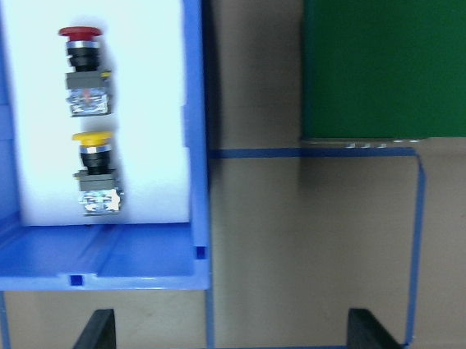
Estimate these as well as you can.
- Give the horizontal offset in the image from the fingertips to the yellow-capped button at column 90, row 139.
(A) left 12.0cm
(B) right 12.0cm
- A
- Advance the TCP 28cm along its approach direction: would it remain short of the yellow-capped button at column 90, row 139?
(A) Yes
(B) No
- B
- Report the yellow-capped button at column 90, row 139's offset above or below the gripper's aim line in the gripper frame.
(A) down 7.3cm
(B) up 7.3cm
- B
